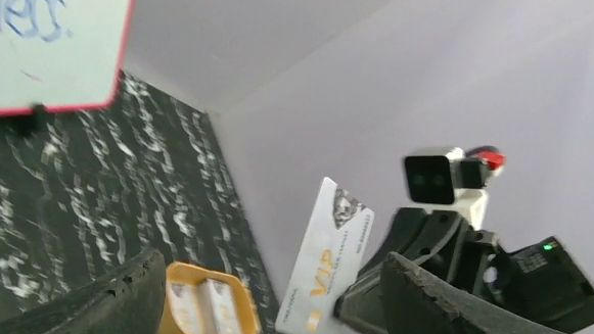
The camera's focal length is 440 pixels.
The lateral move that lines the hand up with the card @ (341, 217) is 0.037 meters right.
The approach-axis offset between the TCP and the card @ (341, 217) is 0.069 meters.
